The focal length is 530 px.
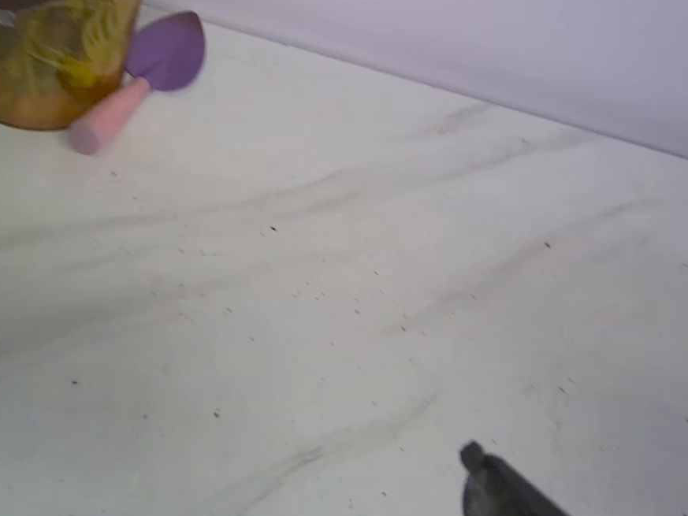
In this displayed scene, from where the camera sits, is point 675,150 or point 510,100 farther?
point 675,150

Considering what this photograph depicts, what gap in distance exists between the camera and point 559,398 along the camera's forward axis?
1.507 ft

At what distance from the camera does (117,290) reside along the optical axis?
13.09 inches

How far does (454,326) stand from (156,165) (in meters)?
0.259

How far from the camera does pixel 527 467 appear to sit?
41.1 cm

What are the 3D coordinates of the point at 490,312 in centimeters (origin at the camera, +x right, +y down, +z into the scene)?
(10.8, 3.7, 47.5)

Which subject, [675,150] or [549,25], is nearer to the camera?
[549,25]

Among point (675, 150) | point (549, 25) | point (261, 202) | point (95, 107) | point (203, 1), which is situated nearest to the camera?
point (95, 107)

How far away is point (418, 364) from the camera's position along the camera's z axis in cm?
41.5

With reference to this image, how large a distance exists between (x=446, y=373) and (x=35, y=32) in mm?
365

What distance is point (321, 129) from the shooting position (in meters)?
0.510

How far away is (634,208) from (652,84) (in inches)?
5.95

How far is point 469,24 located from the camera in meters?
0.598

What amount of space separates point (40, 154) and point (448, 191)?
0.367m

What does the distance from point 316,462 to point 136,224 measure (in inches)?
7.40

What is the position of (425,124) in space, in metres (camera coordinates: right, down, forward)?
(0.080, -0.134, 0.587)

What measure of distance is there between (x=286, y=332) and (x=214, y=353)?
55 mm

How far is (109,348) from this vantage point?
12.27 inches

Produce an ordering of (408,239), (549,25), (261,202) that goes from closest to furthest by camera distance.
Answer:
(261,202), (408,239), (549,25)

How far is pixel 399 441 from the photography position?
37.5cm

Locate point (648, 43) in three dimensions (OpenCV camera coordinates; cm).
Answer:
(31.6, -22.2, 65.3)

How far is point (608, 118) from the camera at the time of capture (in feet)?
2.388

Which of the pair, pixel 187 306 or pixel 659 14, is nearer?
pixel 187 306
